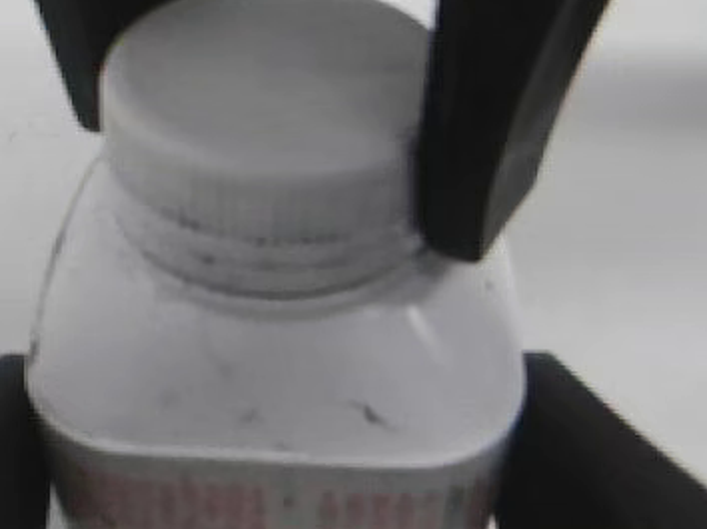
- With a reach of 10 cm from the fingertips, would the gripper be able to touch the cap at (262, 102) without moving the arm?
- Yep
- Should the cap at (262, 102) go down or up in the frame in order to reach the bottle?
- Down
